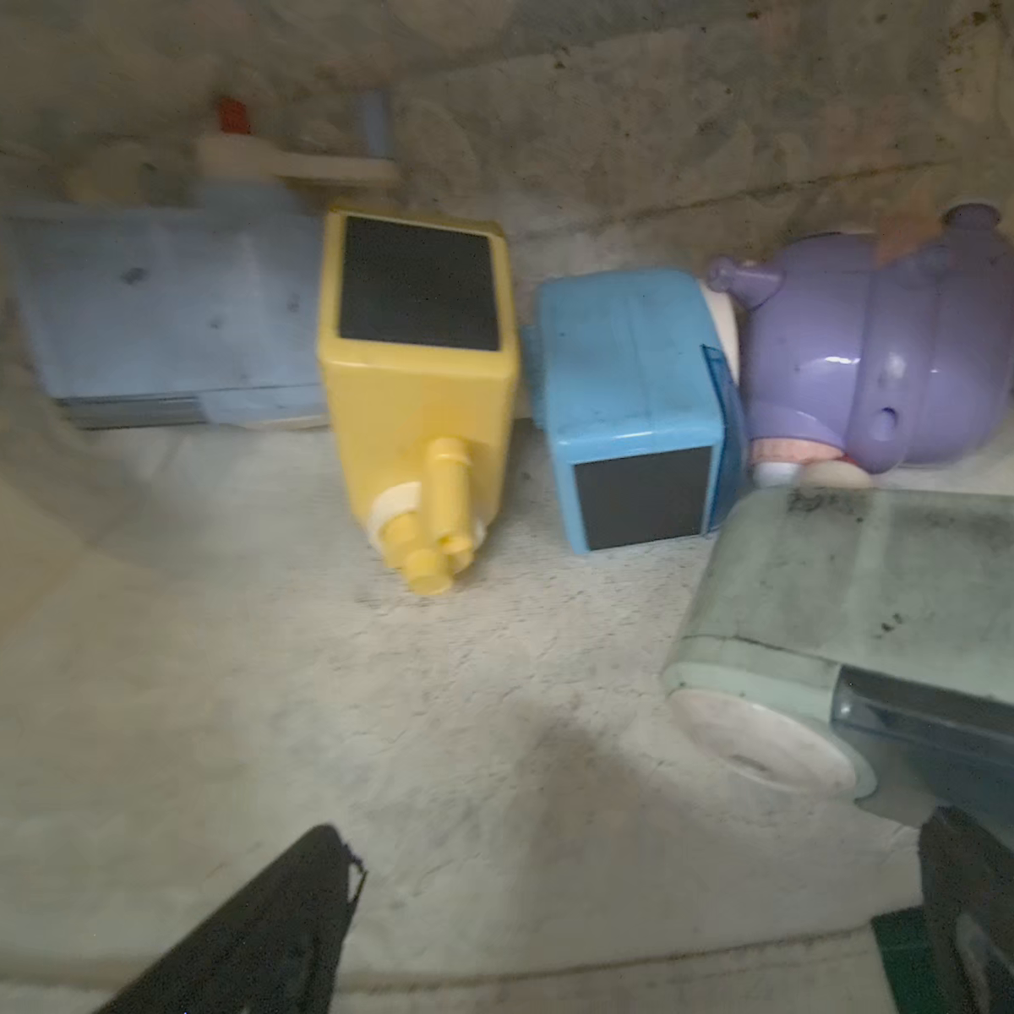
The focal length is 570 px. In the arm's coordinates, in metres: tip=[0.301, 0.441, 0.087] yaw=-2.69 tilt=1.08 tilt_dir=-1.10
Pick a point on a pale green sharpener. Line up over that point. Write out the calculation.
Pale green sharpener: pixel (886, 667)
Where the gripper would land: (598, 880)
Error right in the image ≈ 0.058 m
Error up in the image ≈ 0.030 m
Image right, in the arm's axes = (cos(yaw), sin(yaw)) = (cos(-2.69), sin(-2.69)) = (-0.900, -0.436)
Image up, in the arm's axes = (-sin(yaw), cos(yaw)) = (0.436, -0.900)
Move = error right × image right + error up × image up = 0.058 × (-0.900, -0.436) + 0.030 × (0.436, -0.900) = (-0.039, -0.052) m
New position = tip + move = (0.301, 0.441) + (-0.039, -0.052) = (0.262, 0.389) m
Length of the move = √((-0.039)² + (-0.052)²) = 0.065 m
Lined up to begin with (within 0.02 m)? 0.065 ≥ 0.02, so no
